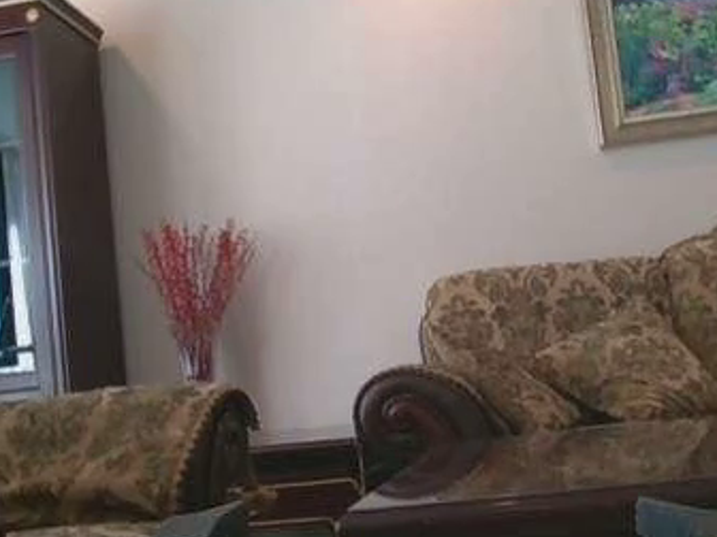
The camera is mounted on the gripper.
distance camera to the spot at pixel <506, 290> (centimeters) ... 264
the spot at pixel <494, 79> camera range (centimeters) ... 305
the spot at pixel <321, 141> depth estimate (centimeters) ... 315
